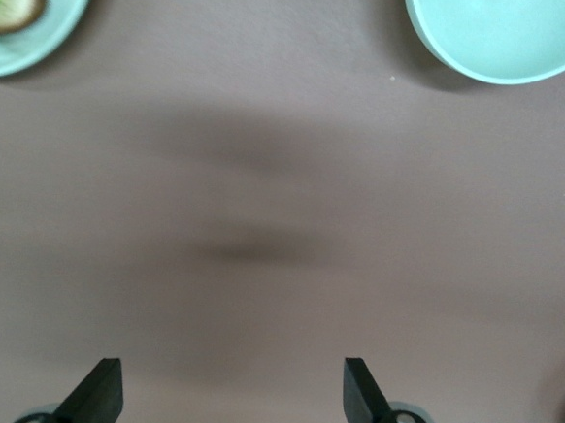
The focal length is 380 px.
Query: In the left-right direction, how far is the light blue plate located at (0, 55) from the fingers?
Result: Left 6.6 inches
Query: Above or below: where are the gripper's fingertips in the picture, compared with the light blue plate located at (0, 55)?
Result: Below
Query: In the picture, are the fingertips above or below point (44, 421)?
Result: Above
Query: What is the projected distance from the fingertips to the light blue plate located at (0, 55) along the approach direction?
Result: 4.3 inches
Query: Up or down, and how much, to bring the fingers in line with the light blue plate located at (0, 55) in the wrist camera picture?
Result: Up 6.7 inches
